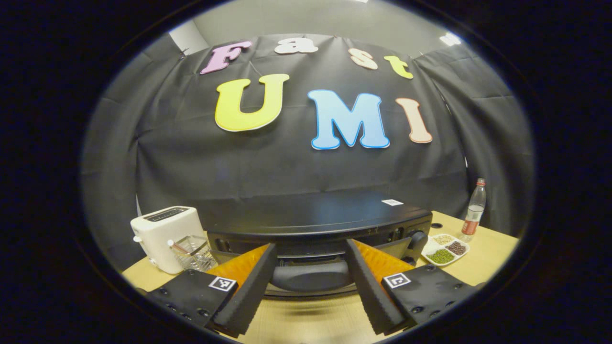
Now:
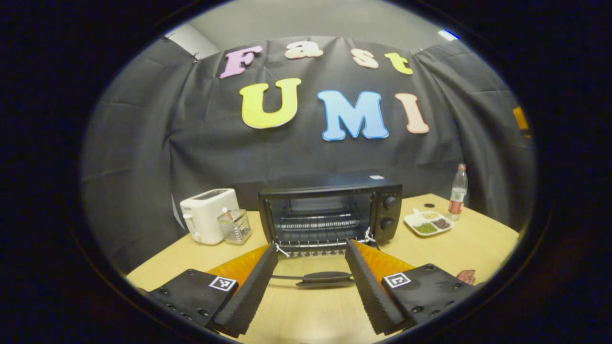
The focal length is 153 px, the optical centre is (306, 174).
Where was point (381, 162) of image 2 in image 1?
[381, 176]
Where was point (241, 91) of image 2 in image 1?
[218, 88]
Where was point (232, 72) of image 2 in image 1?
[214, 67]
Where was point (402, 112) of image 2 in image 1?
[403, 118]
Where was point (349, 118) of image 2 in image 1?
[344, 123]
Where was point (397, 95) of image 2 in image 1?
[398, 100]
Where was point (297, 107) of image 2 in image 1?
[281, 107]
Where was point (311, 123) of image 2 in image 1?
[298, 128]
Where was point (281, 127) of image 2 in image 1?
[261, 131]
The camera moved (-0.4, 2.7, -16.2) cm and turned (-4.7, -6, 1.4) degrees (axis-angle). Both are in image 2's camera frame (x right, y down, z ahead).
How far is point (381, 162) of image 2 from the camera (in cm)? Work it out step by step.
Same point in image 1: (381, 176)
Lens distortion: too large to triangulate
Estimated depth ~ 73.4 cm
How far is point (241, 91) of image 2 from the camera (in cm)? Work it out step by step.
Same point in image 1: (218, 88)
Lens distortion: too large to triangulate
Estimated depth ~ 72.8 cm
